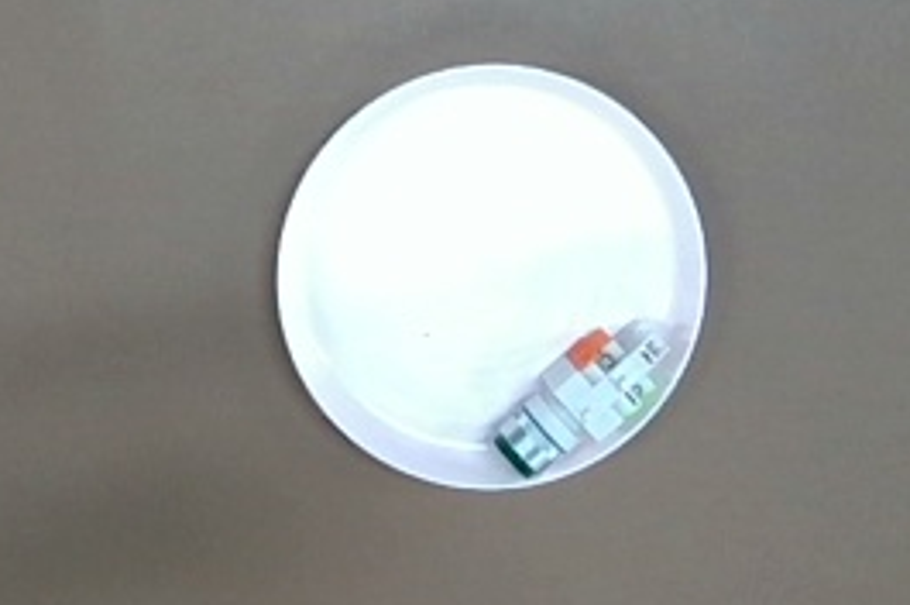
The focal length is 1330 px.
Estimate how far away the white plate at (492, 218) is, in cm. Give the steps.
Real size ≈ 18.5 cm
Edge pixels: (279, 276), (705, 276)
Size in the image = 705 - 279 = 426 px
Distance from the camera = focal length × real size / size in the image = 1330 × 18.5 / 426 = 57.8 cm
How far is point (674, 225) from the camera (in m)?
0.580
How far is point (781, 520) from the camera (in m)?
0.600
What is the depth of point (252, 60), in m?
0.583
